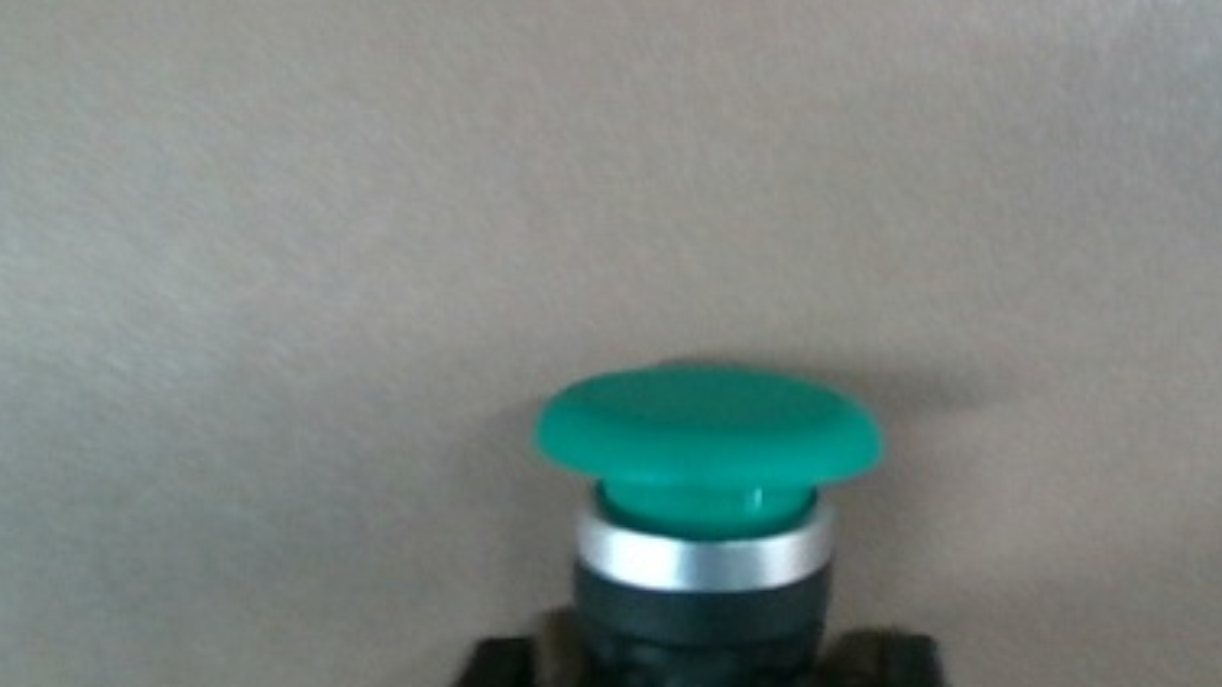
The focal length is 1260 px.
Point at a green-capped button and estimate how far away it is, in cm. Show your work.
Position in the image: (705, 452)
Edge pixels: (546, 452), (880, 452)
Span in the image = 880 - 546 = 334 px
Real span ≈ 3.8 cm
Distance from the camera = focal length · real span / span in the image = 1260 · 3.8 / 334 = 14.3 cm
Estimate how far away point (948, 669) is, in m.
0.16
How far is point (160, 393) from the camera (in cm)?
16.2
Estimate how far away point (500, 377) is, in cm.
16.1
